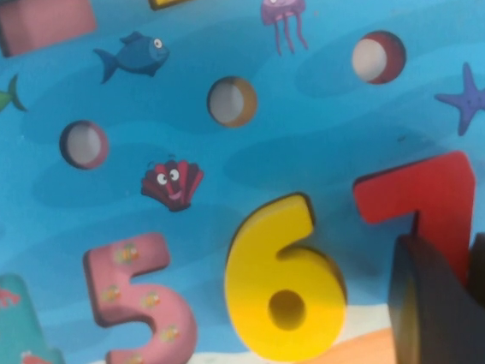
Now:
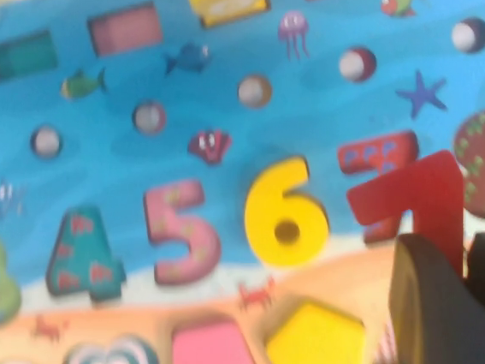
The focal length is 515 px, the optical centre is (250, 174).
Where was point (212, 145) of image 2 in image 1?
[176, 182]
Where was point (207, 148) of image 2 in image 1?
[169, 187]
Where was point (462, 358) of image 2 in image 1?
on the gripper
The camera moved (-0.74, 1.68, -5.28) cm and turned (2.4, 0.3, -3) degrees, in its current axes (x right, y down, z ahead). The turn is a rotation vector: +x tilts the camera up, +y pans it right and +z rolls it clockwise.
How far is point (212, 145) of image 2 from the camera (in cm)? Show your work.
In image 1: (176, 182)
Lens distortion: small
Without the rotation = (176, 182) rotated by (-2.4, -0.3, 3) degrees = (172, 200)
Parallax in y = 200 − 145 = 55 px
Pixels from centre = 200 − 174 = 26 px
Depth = (focal length × move down − pixels from centre × move ahead) / parallax = (515 × 1.68 − 26 × (-5.28)) / 55 = (865.2 − (-137.28)) / 55 = 1002.48 / 55 = 18.2 cm
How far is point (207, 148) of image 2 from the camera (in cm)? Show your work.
In image 1: (169, 187)
Lens distortion: small
Without the rotation = (169, 187) rotated by (-2.4, -0.3, 3) degrees = (165, 204)
Parallax in y = 204 − 148 = 56 px
Pixels from centre = 204 − 174 = 30 px
Depth = (focal length × move down − pixels from centre × move ahead) / parallax = (515 × 1.68 − 30 × (-5.28)) / 56 = (865.2 − (-158.4)) / 56 = 1023.6 / 56 = 18.3 cm
